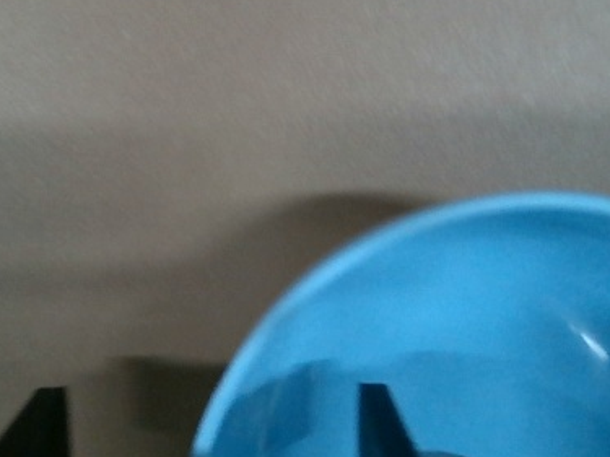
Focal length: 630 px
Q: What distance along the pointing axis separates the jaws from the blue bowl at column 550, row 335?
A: 0.006 m
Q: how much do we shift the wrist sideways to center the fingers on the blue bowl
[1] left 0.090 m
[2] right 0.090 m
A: 2
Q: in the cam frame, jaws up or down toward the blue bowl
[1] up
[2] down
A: 1
